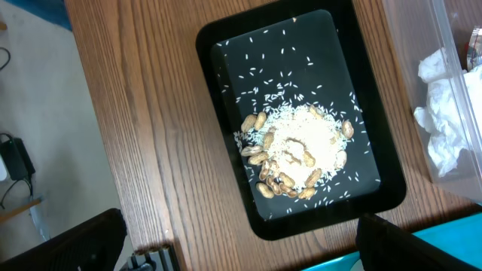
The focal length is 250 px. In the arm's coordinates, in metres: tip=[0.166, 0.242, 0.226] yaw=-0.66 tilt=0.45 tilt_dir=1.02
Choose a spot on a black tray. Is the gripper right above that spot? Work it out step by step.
Black tray: at (321, 33)
Where the gripper would land: (249, 159)
Error right in the image ~ 0.092 m
Error up in the image ~ 0.165 m
Image right, in the arm's axes = (cos(yaw), sin(yaw)) = (cos(-0.66), sin(-0.66)) = (0.790, -0.613)
Image up, in the arm's axes = (-sin(yaw), cos(yaw)) = (0.613, 0.790)
Move = error right * image right + error up * image up = 0.092 * (0.790, -0.613) + 0.165 * (0.613, 0.790) = (0.174, 0.074) m
Target = tip + move = (0.166, 0.242) + (0.174, 0.074) = (0.340, 0.316) m
Length of the move = sqrt(0.174**2 + 0.074**2) = 0.189 m
Lined up (within 0.02 m)? 0.189 >= 0.02, so no
